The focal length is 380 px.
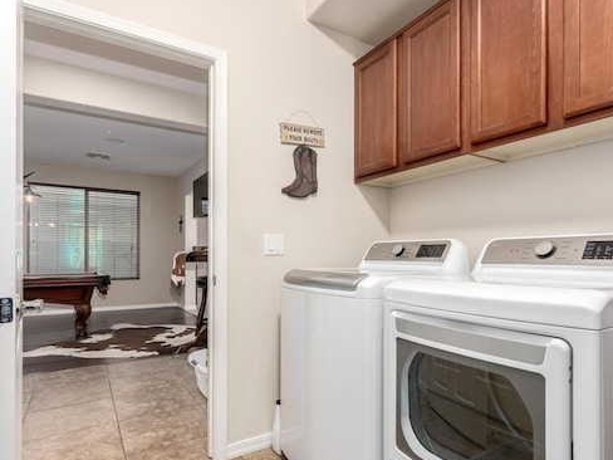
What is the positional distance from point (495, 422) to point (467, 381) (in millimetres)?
123

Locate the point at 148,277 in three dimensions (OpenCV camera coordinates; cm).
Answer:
(-303, 92, 736)

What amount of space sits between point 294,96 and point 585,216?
5.28 ft

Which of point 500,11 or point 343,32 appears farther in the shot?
point 343,32

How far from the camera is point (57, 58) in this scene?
10.2 ft

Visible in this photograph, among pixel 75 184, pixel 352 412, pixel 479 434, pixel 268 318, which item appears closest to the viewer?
pixel 479 434

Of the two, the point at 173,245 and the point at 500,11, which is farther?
the point at 173,245

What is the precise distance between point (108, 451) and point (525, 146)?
2.60 metres

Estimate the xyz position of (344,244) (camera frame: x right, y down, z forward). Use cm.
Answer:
(25, 9, 238)

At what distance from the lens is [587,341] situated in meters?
0.79

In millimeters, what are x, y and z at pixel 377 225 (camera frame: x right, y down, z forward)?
(486, -27, 2540)

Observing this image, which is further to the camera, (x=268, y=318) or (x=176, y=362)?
(x=176, y=362)

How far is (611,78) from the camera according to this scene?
1252mm

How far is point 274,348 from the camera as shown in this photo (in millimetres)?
2100

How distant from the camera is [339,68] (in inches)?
95.4

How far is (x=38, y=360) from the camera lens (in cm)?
375

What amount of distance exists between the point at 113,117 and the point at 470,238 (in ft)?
10.6

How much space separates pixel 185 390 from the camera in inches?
113

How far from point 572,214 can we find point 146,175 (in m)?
7.31

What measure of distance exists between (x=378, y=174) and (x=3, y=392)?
6.29 ft

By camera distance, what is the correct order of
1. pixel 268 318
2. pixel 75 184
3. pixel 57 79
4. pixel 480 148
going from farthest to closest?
pixel 75 184 > pixel 57 79 > pixel 268 318 > pixel 480 148

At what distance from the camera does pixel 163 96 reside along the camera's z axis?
3.64 meters

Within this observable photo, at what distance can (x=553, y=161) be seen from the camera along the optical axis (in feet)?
5.66
